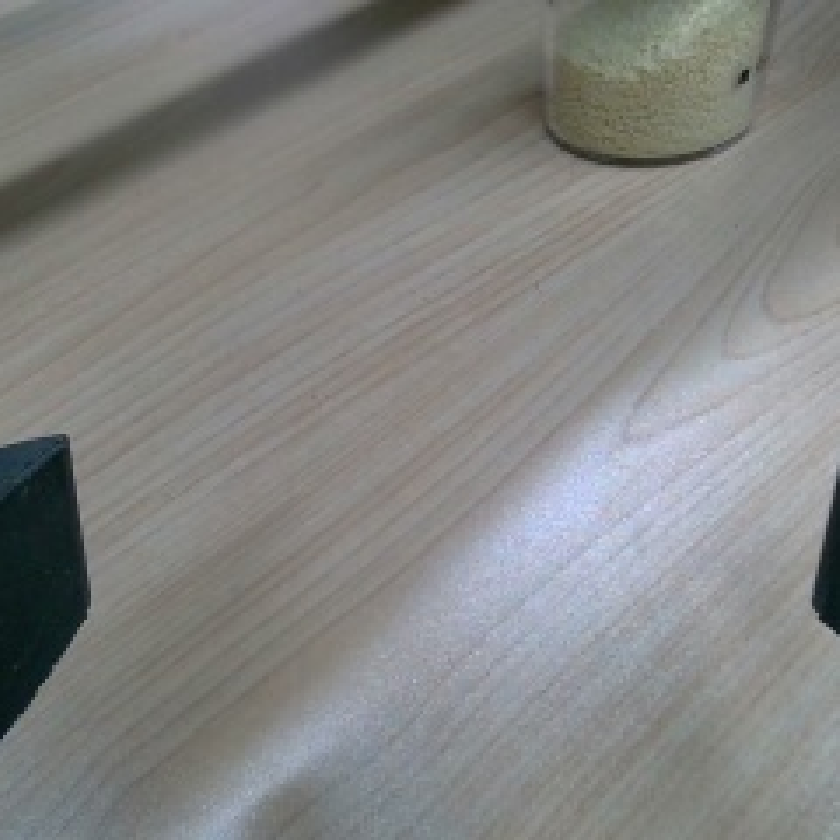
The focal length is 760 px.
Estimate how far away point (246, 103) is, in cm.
27.1
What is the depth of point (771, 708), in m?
0.109
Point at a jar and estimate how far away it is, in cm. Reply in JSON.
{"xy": [652, 61], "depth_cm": 18.5}
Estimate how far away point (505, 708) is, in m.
0.115
